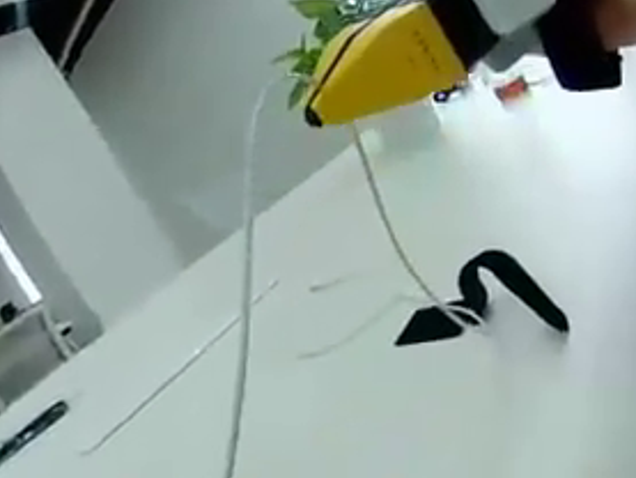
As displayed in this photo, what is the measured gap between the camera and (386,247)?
1.526 feet

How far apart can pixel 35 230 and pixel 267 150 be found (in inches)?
58.68

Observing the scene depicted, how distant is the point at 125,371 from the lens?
570 millimetres

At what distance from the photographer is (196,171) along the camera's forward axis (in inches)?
135.35

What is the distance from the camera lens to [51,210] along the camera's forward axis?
2.401 metres

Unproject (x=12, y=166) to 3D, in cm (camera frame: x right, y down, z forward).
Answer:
(-167.0, -43.6, 230.0)

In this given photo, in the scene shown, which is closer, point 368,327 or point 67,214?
point 368,327

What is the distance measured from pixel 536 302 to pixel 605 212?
113mm

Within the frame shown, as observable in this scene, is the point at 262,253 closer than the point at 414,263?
No

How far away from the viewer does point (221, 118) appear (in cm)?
306.1

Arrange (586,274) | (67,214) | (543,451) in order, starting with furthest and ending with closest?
1. (67,214)
2. (586,274)
3. (543,451)

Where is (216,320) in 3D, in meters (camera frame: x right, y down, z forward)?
(-0.119, 0.097, 0.564)

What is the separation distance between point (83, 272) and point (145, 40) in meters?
1.712

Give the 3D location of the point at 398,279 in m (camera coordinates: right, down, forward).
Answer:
(0.063, 0.030, 0.372)

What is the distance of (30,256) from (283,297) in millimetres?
2645

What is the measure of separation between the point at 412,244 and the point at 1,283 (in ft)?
16.552

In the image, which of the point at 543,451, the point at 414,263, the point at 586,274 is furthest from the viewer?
the point at 414,263

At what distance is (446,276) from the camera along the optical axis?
1.070ft

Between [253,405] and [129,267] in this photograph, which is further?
[129,267]

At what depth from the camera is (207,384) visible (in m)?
0.387

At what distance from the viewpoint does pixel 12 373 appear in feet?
5.634

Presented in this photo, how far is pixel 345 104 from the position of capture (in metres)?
0.146

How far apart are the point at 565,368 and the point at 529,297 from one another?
0.040 meters
